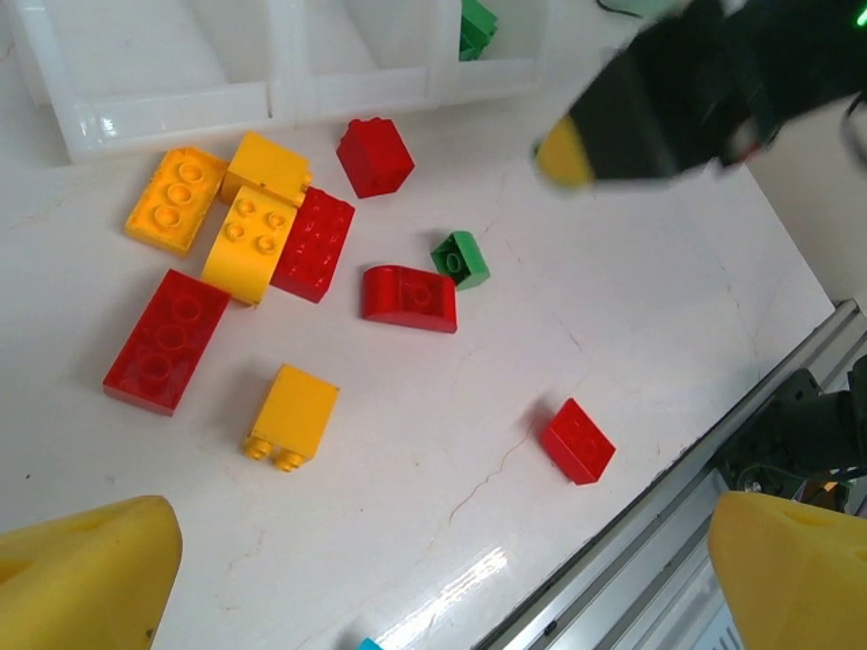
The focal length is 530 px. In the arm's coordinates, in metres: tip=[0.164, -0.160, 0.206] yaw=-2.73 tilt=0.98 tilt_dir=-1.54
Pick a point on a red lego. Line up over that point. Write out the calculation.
Red lego: at (149, 375)
Where the gripper would land: (243, 552)
Offset right in the picture ~ -0.055 m
Offset up in the picture ~ 0.072 m
Picture right, in the arm's axes = (cos(yaw), sin(yaw)) = (cos(-2.73), sin(-2.73)) = (-0.916, -0.400)
Picture up, in the arm's axes = (-sin(yaw), cos(yaw)) = (0.400, -0.916)
Move = offset right * picture right + offset up * picture up = -0.055 * (-0.916, -0.400) + 0.072 * (0.400, -0.916) = (0.079, -0.044) m
New position = tip + move = (0.164, -0.160) + (0.079, -0.044) = (0.243, -0.204) m
Distance to move = sqrt(0.079**2 + (-0.044)**2) = 0.090 m
Already lined up (within 0.02 m)? 0.090 >= 0.02, so no
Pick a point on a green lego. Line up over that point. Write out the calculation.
Green lego: at (458, 260)
Where the gripper would land: (243, 552)
Offset right in the picture ~ 0.111 m
Offset up in the picture ~ 0.179 m
Picture right, in the arm's axes = (cos(yaw), sin(yaw)) = (cos(-2.73), sin(-2.73)) = (-0.916, -0.400)
Picture up, in the arm's axes = (-sin(yaw), cos(yaw)) = (0.400, -0.916)
Move = offset right * picture right + offset up * picture up = 0.111 * (-0.916, -0.400) + 0.179 * (0.400, -0.916) = (-0.030, -0.208) m
New position = tip + move = (0.164, -0.160) + (-0.030, -0.208) = (0.134, -0.368) m
Distance to move = sqrt((-0.030)**2 + (-0.208)**2) = 0.210 m
Already lined up (within 0.02 m)? 0.210 >= 0.02, so no
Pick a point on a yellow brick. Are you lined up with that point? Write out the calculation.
Yellow brick: at (167, 217)
Where the gripper would land: (243, 552)
Offset right in the picture ~ -0.064 m
Offset up in the picture ~ 0.162 m
Picture right, in the arm's axes = (cos(yaw), sin(yaw)) = (cos(-2.73), sin(-2.73)) = (-0.916, -0.400)
Picture up, in the arm's axes = (-sin(yaw), cos(yaw)) = (0.400, -0.916)
Move = offset right * picture right + offset up * picture up = -0.064 * (-0.916, -0.400) + 0.162 * (0.400, -0.916) = (0.123, -0.123) m
New position = tip + move = (0.164, -0.160) + (0.123, -0.123) = (0.287, -0.283) m
Distance to move = sqrt(0.123**2 + (-0.123)**2) = 0.174 m
Lined up (within 0.02 m)? 0.174 >= 0.02, so no
